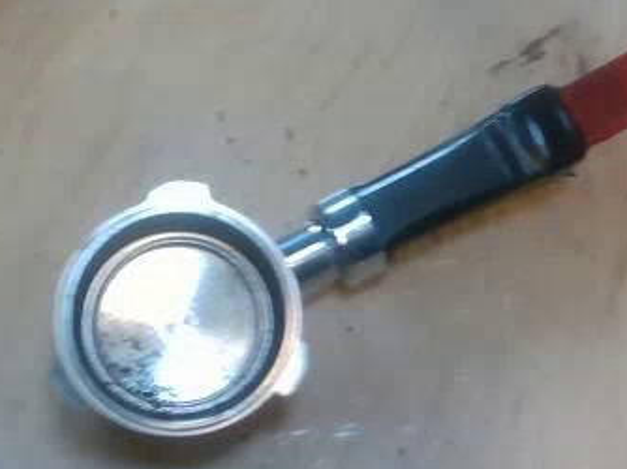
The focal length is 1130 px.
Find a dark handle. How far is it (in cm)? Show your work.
Location: (532, 136)
Edges: (372, 217), (572, 117)
Size in pixels = √((572 - 372)² + (217 - 117)²) = 224 px
True size ≈ 6.9 cm
Depth = focal length · true size / size in pixels = 1130 · 6.9 / 224 = 34.8 cm
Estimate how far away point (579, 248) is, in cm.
35.0
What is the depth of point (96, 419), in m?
0.312
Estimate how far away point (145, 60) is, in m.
0.360
